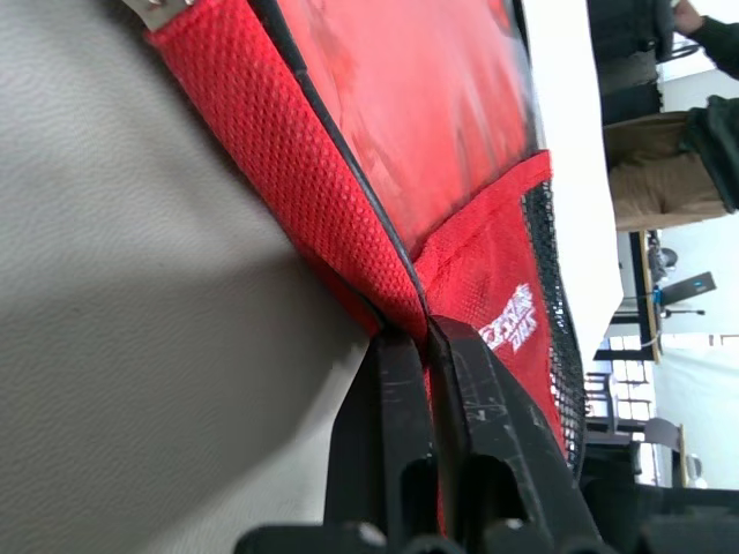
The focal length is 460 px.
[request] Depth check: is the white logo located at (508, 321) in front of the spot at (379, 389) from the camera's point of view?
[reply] no
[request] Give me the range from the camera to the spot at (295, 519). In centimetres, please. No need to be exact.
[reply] 10cm
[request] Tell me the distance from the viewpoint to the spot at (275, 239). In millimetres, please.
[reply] 90mm
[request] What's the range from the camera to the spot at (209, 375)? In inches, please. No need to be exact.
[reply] 3in
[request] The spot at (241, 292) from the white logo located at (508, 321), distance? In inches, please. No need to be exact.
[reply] 4in
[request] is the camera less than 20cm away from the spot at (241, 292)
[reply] yes
